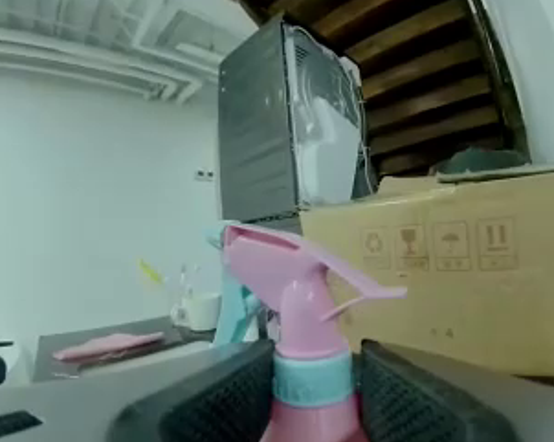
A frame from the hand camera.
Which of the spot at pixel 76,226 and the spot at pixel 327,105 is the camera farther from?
the spot at pixel 76,226
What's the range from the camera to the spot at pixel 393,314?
~42.0 centimetres
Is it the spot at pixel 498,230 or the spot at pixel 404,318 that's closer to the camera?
the spot at pixel 498,230
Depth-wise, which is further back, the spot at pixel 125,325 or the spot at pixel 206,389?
the spot at pixel 125,325
